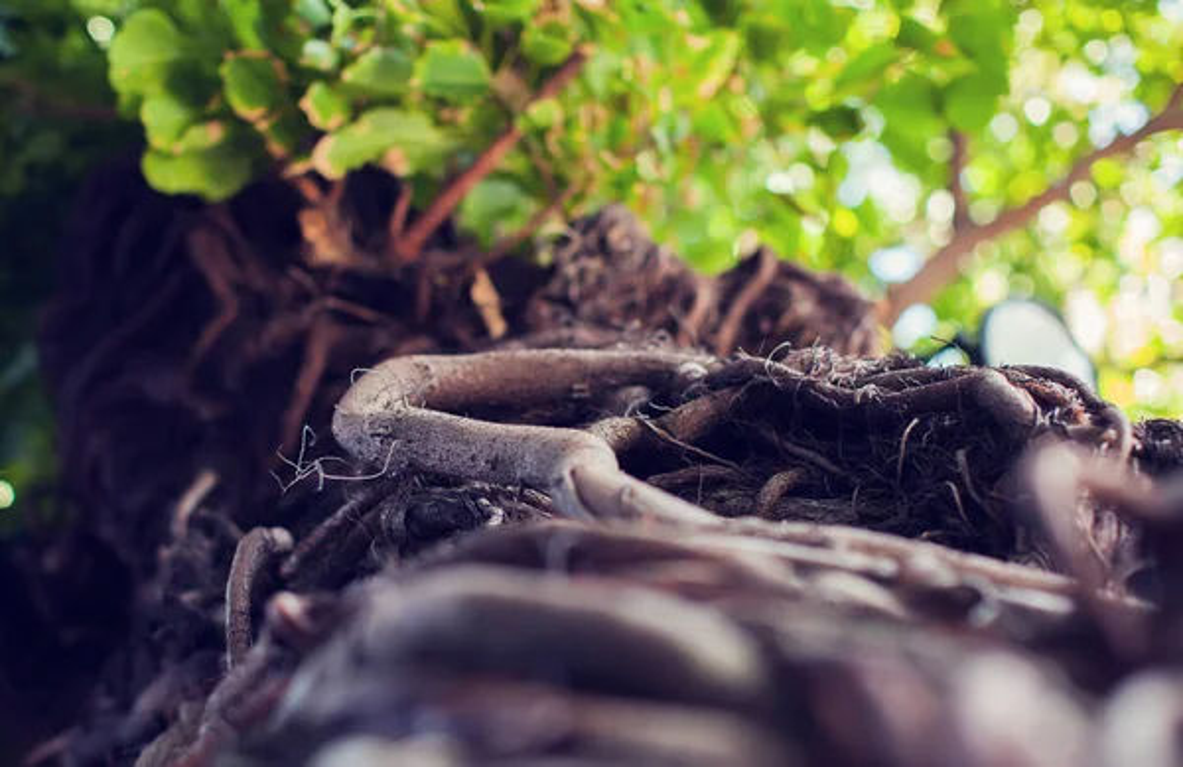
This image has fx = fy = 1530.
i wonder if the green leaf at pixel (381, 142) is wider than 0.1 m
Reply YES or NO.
NO.
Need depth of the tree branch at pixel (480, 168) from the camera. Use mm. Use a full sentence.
Looking through the camera, the tree branch at pixel (480, 168) is about 997 mm away.
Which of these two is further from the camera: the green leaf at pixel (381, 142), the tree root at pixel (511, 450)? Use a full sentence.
In terms of distance to the camera, between the green leaf at pixel (381, 142) and the tree root at pixel (511, 450) the larger belongs to the green leaf.
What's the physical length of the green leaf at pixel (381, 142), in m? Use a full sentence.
Tip to tip, the green leaf at pixel (381, 142) measures about 0.084 m.
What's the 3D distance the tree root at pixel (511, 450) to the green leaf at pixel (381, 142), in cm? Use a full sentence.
The actual distance between the tree root at pixel (511, 450) and the green leaf at pixel (381, 142) is close to 33.4 cm.
